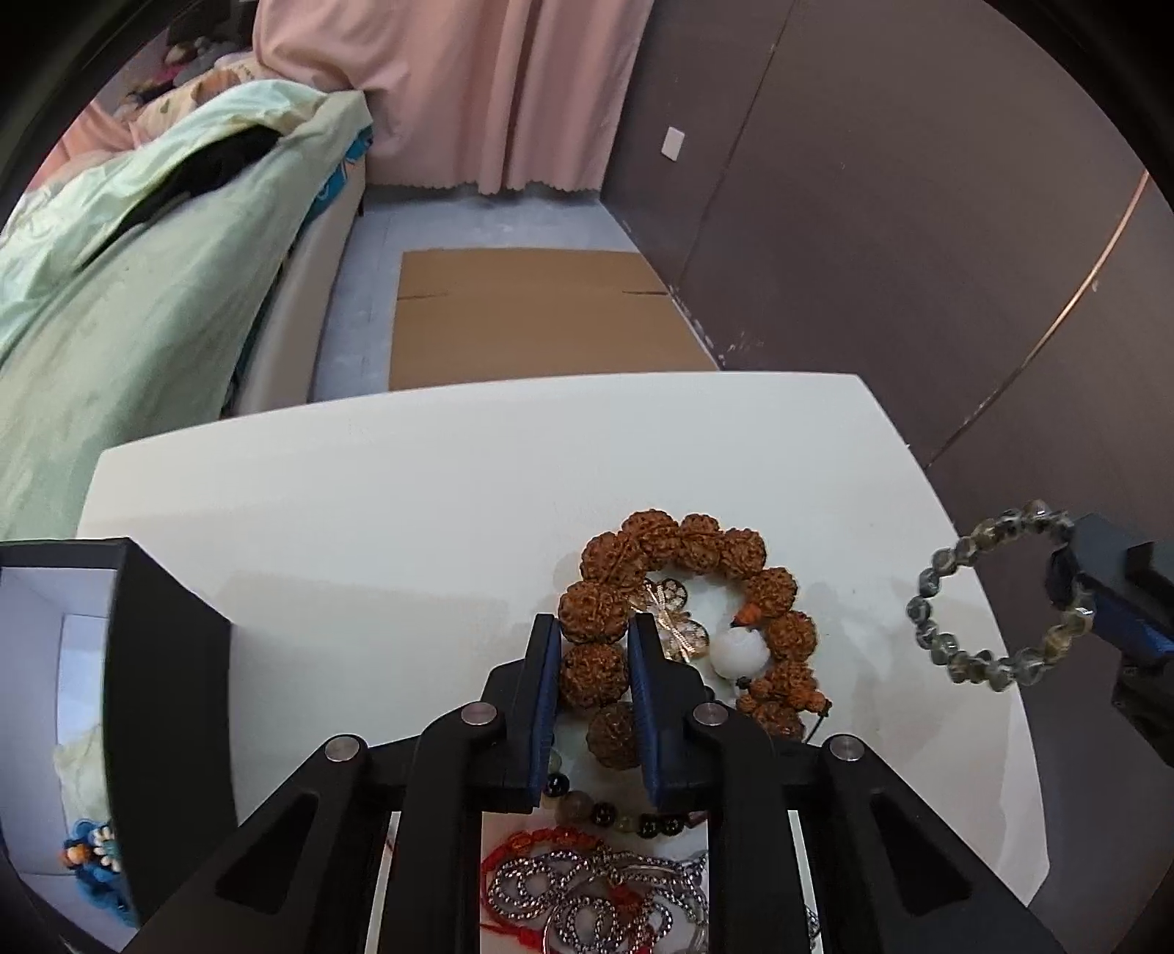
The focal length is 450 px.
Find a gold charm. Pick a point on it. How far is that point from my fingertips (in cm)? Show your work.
Where the fingertips would meet: pixel (590, 628), depth: about 13.1 cm
Gold charm: pixel (682, 637), depth: about 13.9 cm
Forward = object depth - fingertip depth = 13.9 - 13.1 = 0.8 cm
Right of the fingertips: about 3.0 cm
Down from the fingertips: about 0.6 cm
Distance = sqrt(forward^2 + right^2 + down^2) = sqrt(0.8^2 + 3.0^2 + 0.6^2) = 3.2 cm
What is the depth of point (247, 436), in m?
0.144
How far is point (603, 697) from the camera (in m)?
0.110
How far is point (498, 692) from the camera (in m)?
0.086
